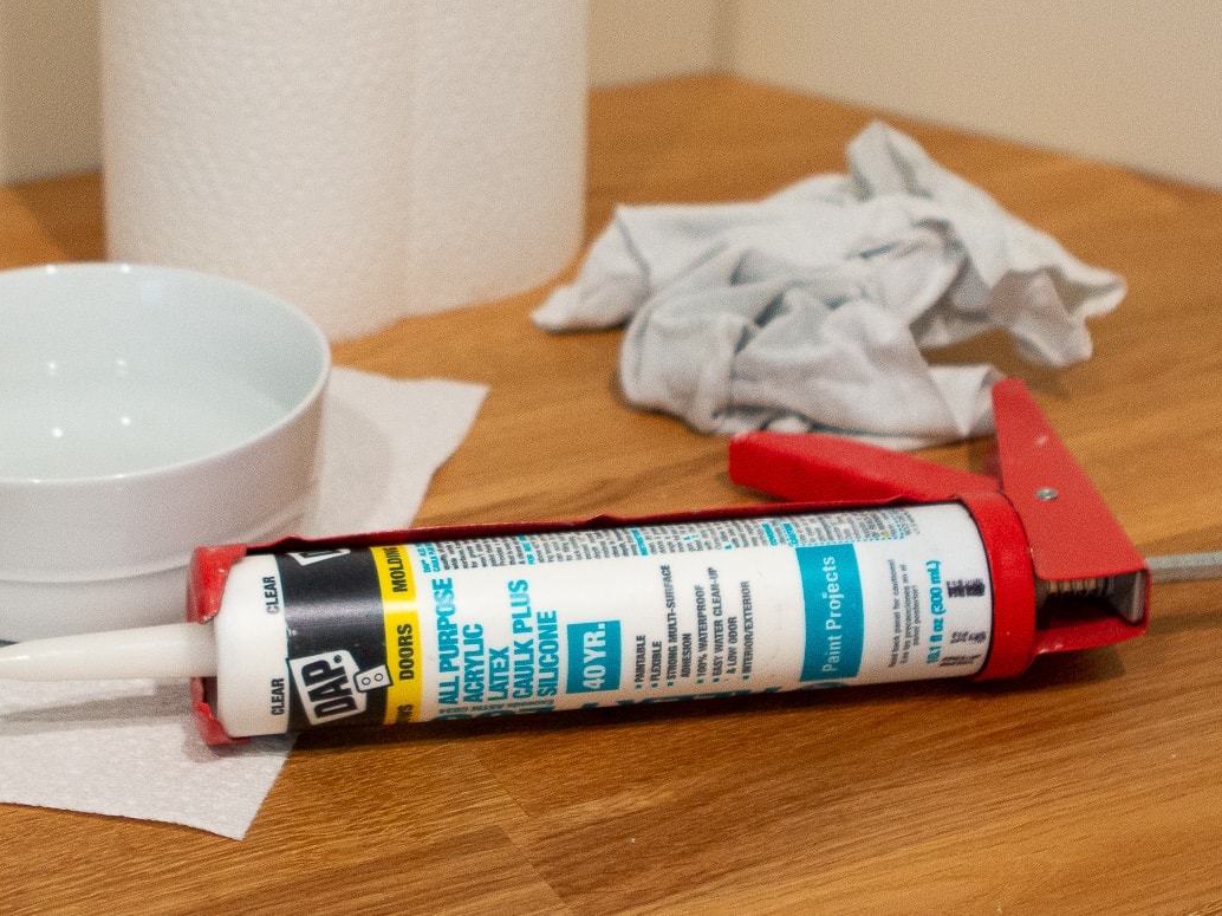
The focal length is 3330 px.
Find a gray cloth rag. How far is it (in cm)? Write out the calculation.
Position in the image: (829, 299)
Opposite edges: (531, 318), (1126, 285)
Apparent size = sqrt((1126 - 531)^2 + (318 - 285)^2) = 596 px
Real size: about 19.7 cm
Depth = focal length * real size / apparent size = 3330 * 19.7 / 596 = 110.1 cm
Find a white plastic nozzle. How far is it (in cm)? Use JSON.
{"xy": [103, 656], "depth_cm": 90.0}
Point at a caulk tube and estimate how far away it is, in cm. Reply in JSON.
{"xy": [571, 618], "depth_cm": 90.6}
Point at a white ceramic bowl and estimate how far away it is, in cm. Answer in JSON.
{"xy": [70, 441], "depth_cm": 101.3}
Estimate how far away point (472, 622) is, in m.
0.90
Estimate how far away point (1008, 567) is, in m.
0.93
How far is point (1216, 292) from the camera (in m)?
1.18
